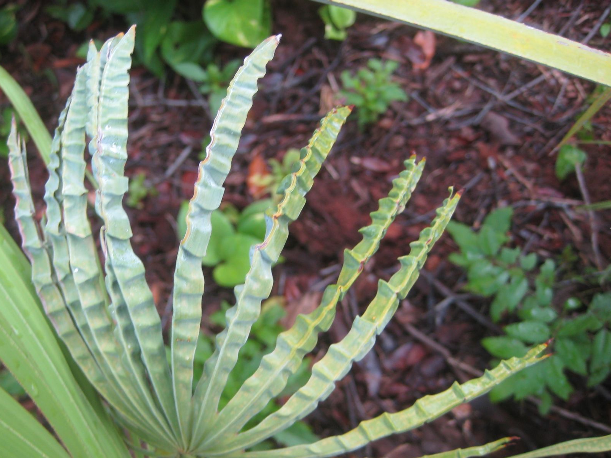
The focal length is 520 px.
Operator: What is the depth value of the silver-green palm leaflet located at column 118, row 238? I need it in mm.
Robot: Roughly 355 millimetres.
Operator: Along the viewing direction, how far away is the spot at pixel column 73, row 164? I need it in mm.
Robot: Roughly 381 millimetres.
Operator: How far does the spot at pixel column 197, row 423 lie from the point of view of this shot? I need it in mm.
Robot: Roughly 400 millimetres.
